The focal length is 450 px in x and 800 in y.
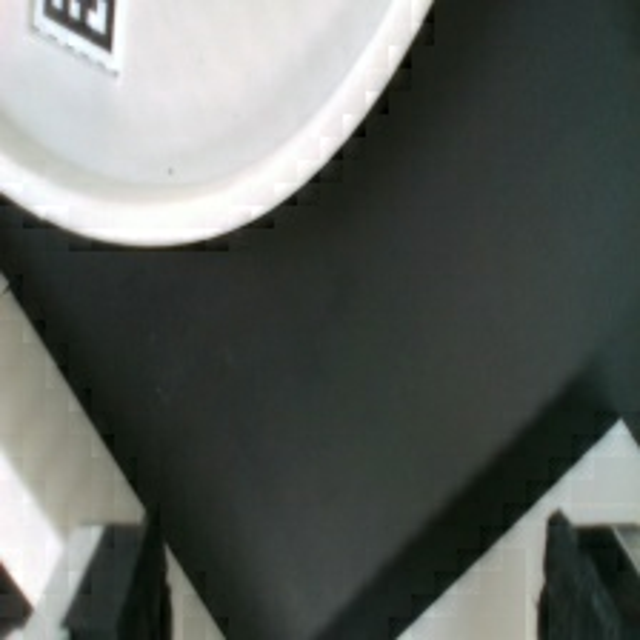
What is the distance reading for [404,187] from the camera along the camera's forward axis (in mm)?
140

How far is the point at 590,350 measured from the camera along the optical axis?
14.8 cm

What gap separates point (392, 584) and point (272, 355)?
0.069 metres

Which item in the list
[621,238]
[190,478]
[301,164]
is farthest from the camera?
[190,478]

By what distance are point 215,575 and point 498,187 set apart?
129 millimetres

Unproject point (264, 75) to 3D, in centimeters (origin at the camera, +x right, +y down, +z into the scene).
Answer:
(-1.8, -3.9, 13.2)

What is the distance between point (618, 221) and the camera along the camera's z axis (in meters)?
0.139

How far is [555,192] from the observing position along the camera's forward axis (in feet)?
0.454

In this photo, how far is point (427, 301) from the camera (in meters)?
0.148

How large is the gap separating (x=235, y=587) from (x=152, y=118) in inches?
4.02

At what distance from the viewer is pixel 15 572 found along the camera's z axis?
0.140 metres

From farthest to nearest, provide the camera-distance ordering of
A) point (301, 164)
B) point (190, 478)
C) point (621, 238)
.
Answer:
point (190, 478) → point (621, 238) → point (301, 164)

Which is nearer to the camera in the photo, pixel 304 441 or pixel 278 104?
pixel 278 104

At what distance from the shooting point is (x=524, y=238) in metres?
0.142

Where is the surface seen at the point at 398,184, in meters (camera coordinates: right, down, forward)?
(0.023, -0.023, 0.140)

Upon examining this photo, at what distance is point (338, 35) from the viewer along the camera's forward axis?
126 millimetres

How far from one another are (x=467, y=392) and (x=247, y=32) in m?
0.097

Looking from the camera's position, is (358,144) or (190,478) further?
(190,478)

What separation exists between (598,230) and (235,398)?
0.399ft

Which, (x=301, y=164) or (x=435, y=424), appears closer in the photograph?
(x=301, y=164)

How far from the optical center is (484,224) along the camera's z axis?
0.462ft

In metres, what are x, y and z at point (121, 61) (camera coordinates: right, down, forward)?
(-0.060, -0.042, 0.133)
